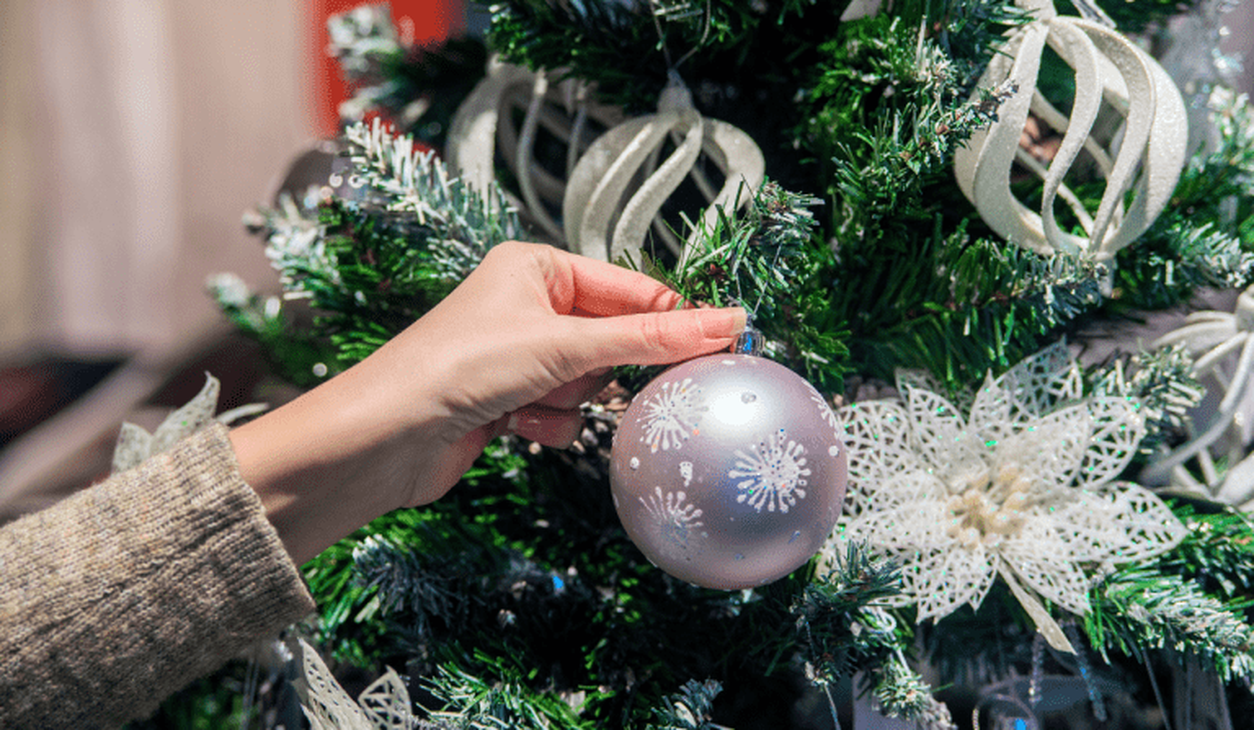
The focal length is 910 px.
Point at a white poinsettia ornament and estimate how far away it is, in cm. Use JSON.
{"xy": [1001, 489], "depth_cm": 36.0}
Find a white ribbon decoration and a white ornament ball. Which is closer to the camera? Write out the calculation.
White ribbon decoration: pixel (660, 180), depth ≈ 35.1 cm
White ornament ball: pixel (729, 471), depth ≈ 28.9 cm
Comparison: 28.9 < 35.1
Closer to the camera: white ornament ball
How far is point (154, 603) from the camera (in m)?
0.34
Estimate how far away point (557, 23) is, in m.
0.38
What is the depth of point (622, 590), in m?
0.38
